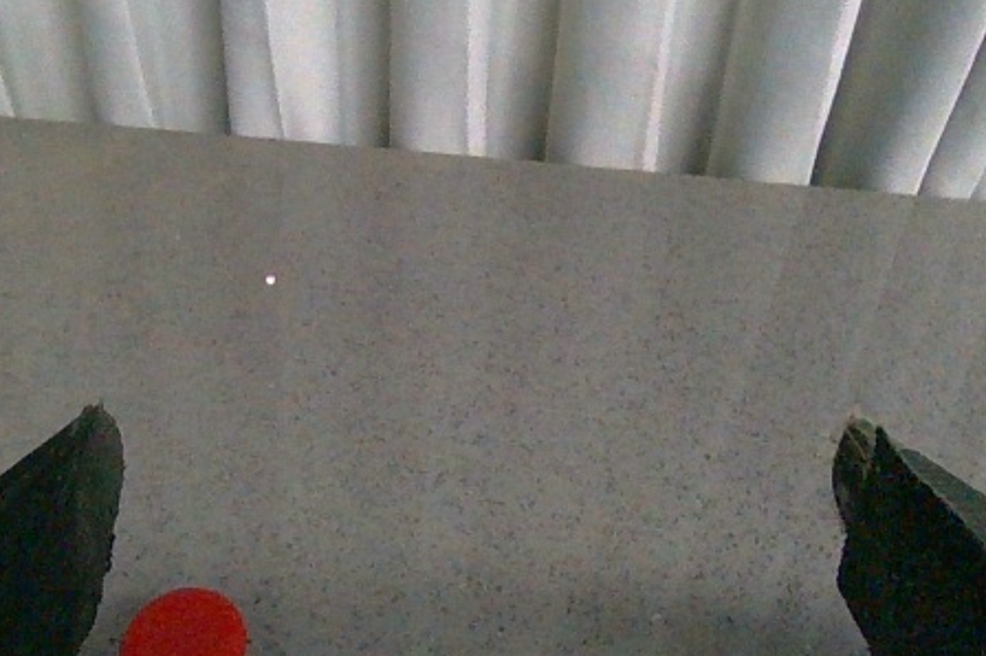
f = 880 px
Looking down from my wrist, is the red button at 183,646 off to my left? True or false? true
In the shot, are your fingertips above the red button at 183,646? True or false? true
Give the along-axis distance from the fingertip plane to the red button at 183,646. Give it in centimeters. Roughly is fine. about 9 centimeters
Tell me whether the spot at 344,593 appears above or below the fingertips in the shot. below
